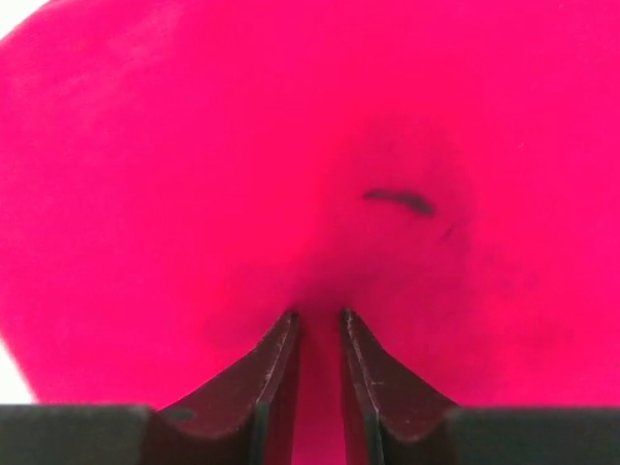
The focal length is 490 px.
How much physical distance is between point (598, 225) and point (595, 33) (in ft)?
0.150

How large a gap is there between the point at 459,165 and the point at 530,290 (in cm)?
3.8

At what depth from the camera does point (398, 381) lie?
0.290 feet

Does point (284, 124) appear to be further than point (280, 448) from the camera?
Yes

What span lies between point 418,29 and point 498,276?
0.065 meters

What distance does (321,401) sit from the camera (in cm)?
13.8

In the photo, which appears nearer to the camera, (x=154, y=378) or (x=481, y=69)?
(x=481, y=69)

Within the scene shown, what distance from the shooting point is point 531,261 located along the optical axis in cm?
12.4

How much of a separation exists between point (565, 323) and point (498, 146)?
0.050 meters

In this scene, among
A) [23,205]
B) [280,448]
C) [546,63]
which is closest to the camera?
[280,448]

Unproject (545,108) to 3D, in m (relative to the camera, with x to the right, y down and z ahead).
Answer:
(0.057, -0.030, 0.118)

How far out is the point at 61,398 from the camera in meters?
0.148

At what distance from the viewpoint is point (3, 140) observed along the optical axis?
137mm

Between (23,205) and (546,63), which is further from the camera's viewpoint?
(23,205)

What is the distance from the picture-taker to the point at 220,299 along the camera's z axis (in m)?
0.136

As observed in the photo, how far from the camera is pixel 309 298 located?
133 millimetres

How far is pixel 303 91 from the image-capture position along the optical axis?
12.4cm

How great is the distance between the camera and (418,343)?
13.2 centimetres

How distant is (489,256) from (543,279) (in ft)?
0.050

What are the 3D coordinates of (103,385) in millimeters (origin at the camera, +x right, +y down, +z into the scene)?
(-62, 46, 145)

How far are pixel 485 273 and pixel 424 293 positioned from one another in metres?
0.017

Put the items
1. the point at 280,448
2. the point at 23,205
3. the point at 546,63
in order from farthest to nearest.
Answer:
the point at 23,205, the point at 546,63, the point at 280,448

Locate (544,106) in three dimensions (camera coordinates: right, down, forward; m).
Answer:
(0.057, -0.030, 0.118)
